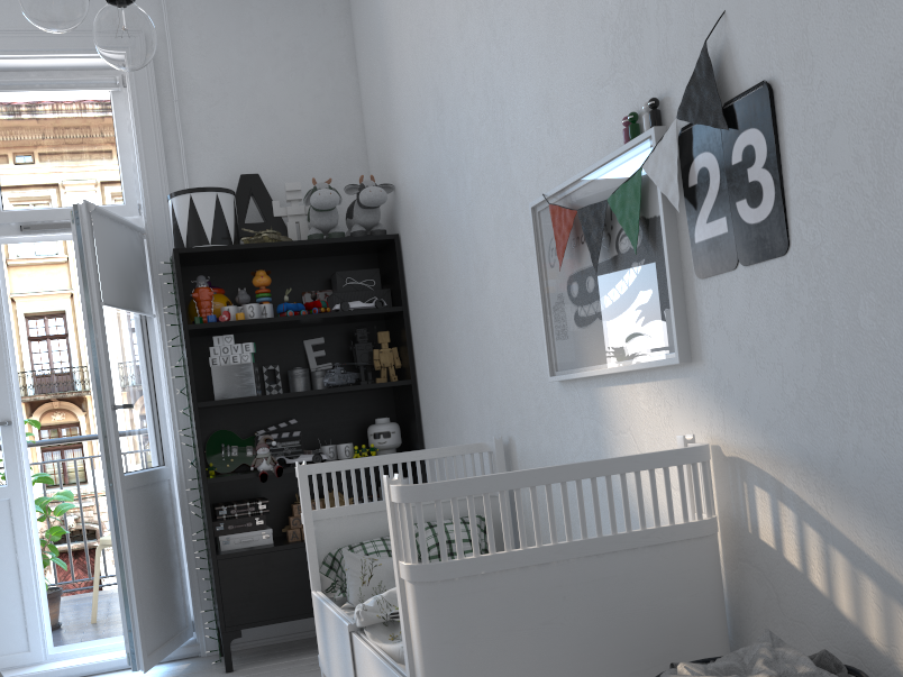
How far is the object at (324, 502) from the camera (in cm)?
426.3
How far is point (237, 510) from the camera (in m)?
4.095
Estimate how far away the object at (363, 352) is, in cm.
428.5
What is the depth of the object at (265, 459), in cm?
396.7
